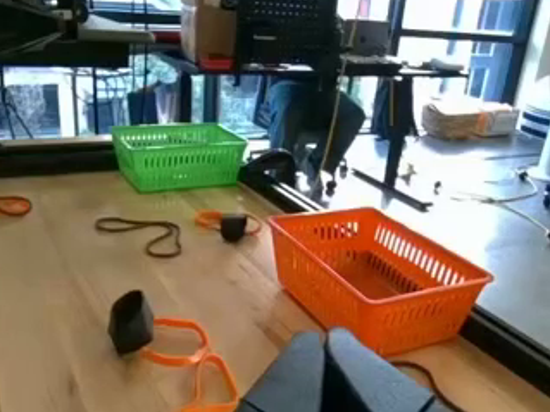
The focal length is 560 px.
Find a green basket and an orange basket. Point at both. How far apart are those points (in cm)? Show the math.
Green basket: pixel (173, 156), depth ≈ 65.2 cm
Orange basket: pixel (380, 283), depth ≈ 48.6 cm
Difference in the image plane ≈ 25.3 cm
Depth difference = 65.2 − 48.6 = 16.6 cm
Distance = √(difference in the image plane² + depth difference²) = √(25.3² + 16.6²) = 30.3 cm
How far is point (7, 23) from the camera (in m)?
0.491
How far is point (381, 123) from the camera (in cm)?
402.0
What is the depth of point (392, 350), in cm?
39.0
